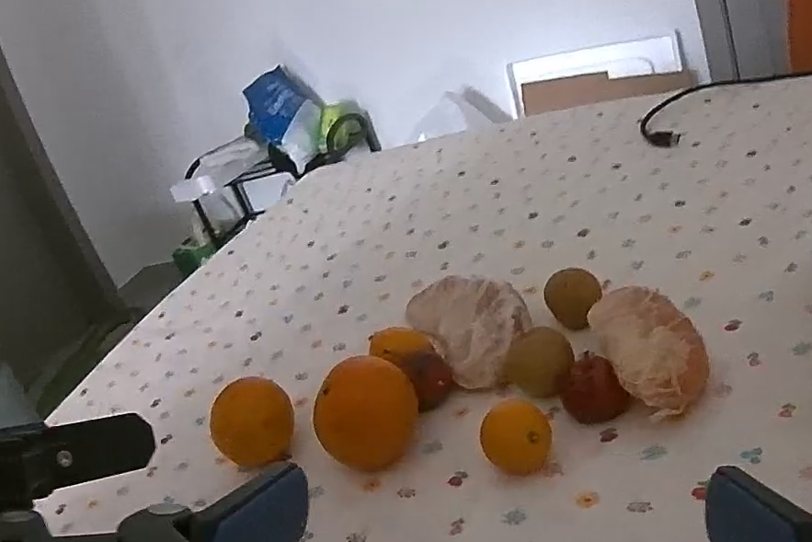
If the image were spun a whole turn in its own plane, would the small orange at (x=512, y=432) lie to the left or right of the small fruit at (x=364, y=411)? right
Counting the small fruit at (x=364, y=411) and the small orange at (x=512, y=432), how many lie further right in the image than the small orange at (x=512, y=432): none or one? none
